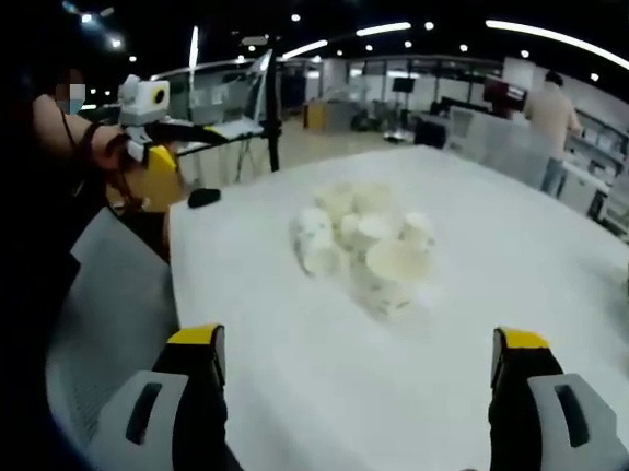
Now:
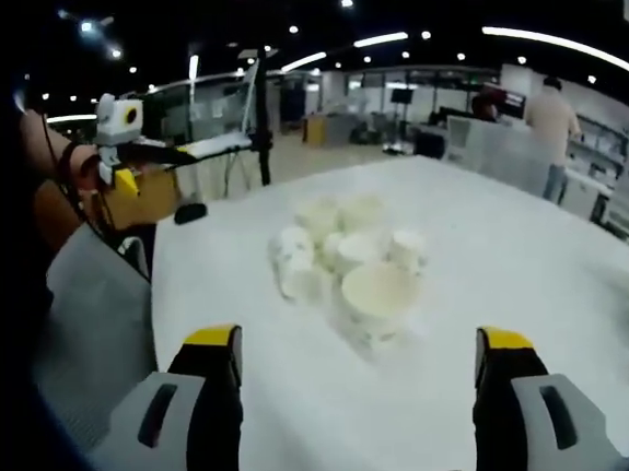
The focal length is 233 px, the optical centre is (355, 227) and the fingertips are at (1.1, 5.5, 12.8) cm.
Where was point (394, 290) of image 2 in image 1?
[408, 264]
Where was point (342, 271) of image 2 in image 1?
[363, 247]
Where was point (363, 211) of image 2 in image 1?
[376, 196]
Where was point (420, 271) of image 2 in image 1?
[429, 249]
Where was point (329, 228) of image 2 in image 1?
[345, 211]
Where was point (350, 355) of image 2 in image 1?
[367, 323]
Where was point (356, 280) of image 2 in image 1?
[375, 253]
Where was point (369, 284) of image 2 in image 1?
[387, 257]
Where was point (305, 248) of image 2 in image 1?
[326, 227]
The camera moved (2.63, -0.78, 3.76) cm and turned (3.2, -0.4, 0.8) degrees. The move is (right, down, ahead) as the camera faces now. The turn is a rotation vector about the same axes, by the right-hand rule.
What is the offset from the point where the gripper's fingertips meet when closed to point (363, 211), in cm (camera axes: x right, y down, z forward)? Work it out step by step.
Same point in image 1: (376, 196)
Lens distortion: small
Without the rotation = (376, 196) rotated by (-3.2, 0.4, -0.8) degrees = (377, 209)
Shift in x = 377 − 363 = 14 px
Pixels from centre = 377 − 355 = 22 px
Depth = (focal length × move right − pixels from centre × move ahead) ÷ shift = (233 × 2.63 − 22 × 3.76) ÷ 14 = (612.79 − 82.72) ÷ 14 = 530.07 ÷ 14 = 37.9 cm
Right of the camera = (x − centre x) × depth ÷ focal length = (363 − 355) × 37.9 ÷ 233 = 1.3 cm
Down from the camera = (y − centre y) × depth ÷ focal length = (211 − 227) × 37.9 ÷ 233 = -2.6 cm
From the fingertips = (right, down, depth) − fingertips = (1.3, -2.6, 37.9) − (1.1, 5.5, 12.8) = (0.2, -8.1, 25.1) cm
If I closed now, would that point be between the fingertips? no
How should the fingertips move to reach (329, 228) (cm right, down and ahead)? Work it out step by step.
Same point in image 1: (345, 211)
Lens distortion: small
Without the rotation = (345, 211) rotated by (-3.2, 0.4, -0.8) degrees = (347, 224)
Shift in x = 347 − 329 = 18 px
Pixels from centre = 347 − 355 = -8 px
Depth = (focal length × move right − pixels from centre × move ahead) ÷ shift = (233 × 2.63 − (-8) × 3.76) ÷ 18 = (612.79 − (-30.08)) ÷ 18 = 642.87 ÷ 18 = 35.7 cm
Right of the camera = (x − centre x) × depth ÷ focal length = (329 − 355) × 35.7 ÷ 233 = -4.0 cm
Down from the camera = (y − centre y) × depth ÷ focal length = (228 − 227) × 35.7 ÷ 233 = 0.2 cm
From the fingertips = (right, down, depth) − fingertips = (-4.0, 0.2, 35.7) − (1.1, 5.5, 12.8) = (-5.1, -5.3, 22.9) cm
If I closed now, would that point be between the fingertips? no
